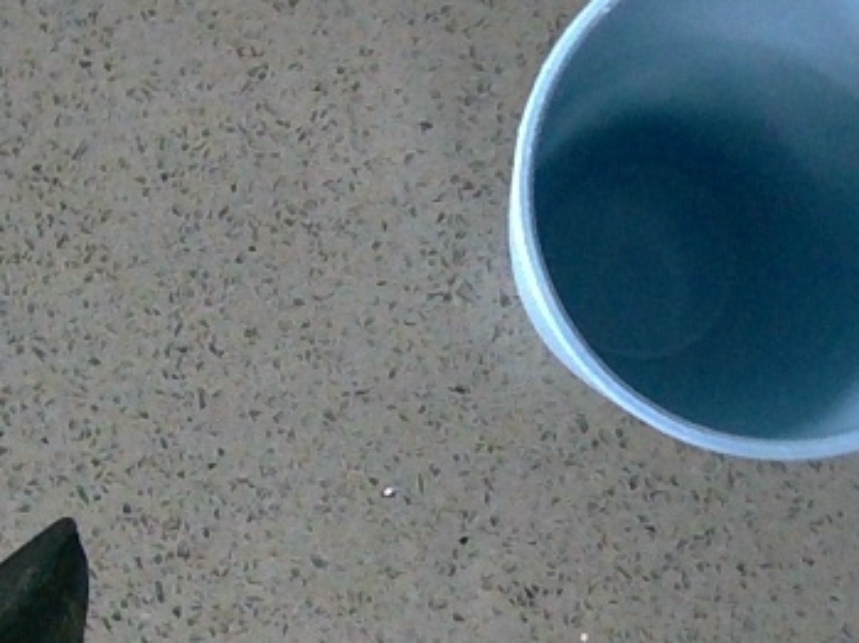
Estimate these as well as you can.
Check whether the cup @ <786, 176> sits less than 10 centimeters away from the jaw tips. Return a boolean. False
